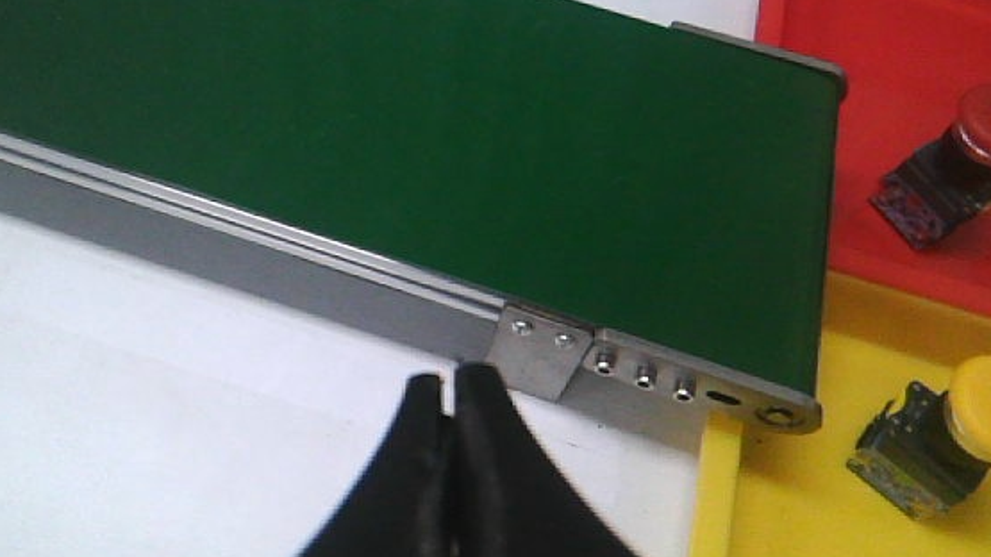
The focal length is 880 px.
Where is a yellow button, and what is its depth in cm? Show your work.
Location: (988, 381)
Edges: (984, 356), (984, 459)
Size in pixels = 459 − 356 = 103 px
True size ≈ 3.5 cm
Depth = focal length × true size ÷ size in pixels = 880 × 3.5 ÷ 103 = 29.9 cm
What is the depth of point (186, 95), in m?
0.342
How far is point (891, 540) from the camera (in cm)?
34.5
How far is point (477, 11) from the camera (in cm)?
37.8
